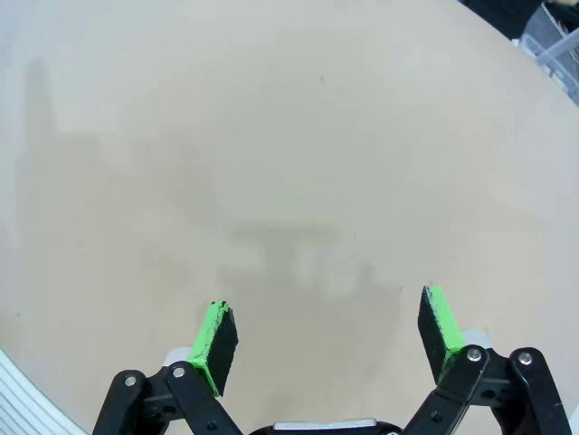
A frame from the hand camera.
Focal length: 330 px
the spot at column 398, row 183 z distance from camera = 26.1 cm.
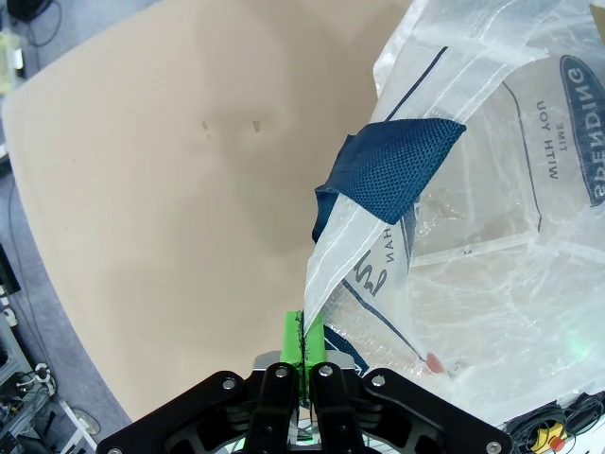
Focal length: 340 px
the spot at column 68, row 44 z distance from camera = 108.0 cm.
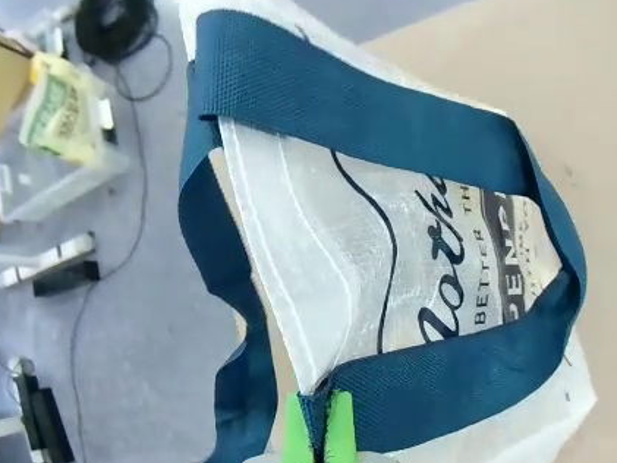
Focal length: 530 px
the spot at column 87, row 12 z distance from camera = 175.0 cm.
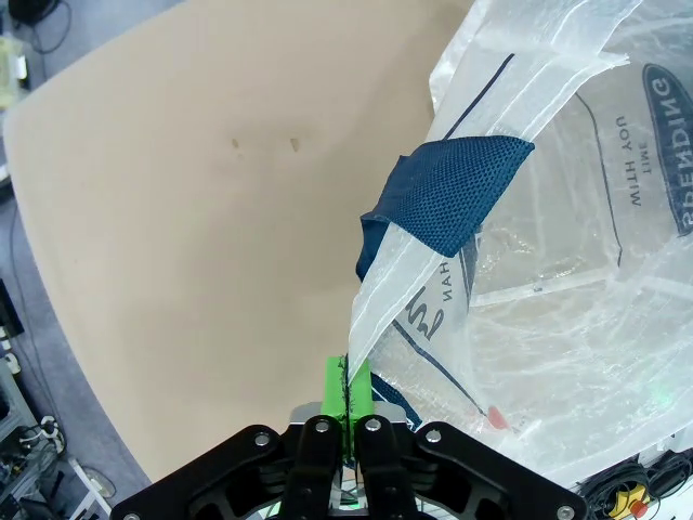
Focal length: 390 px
the spot at column 325, row 339 z distance from camera = 41.4 cm.
